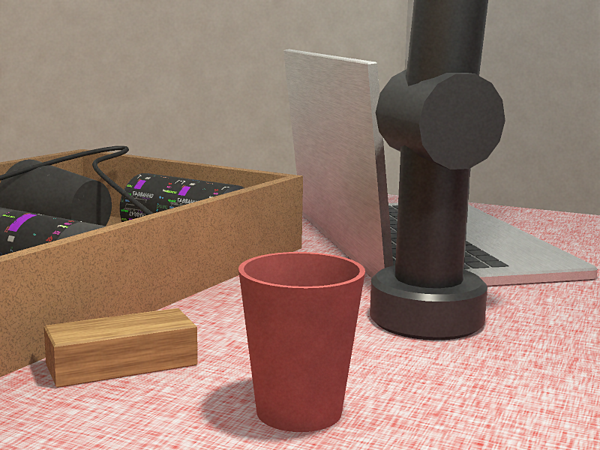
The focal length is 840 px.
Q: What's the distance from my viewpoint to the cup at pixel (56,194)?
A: 80.6cm
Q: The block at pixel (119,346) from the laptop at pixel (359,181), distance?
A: 29.0cm
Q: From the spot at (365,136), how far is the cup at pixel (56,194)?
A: 31.0cm
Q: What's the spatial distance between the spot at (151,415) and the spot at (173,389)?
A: 3.7cm
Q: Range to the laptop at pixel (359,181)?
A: 74.1cm
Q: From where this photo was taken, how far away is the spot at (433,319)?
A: 60.6cm
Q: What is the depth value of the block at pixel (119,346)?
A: 53.3cm
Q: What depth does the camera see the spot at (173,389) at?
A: 52.3cm
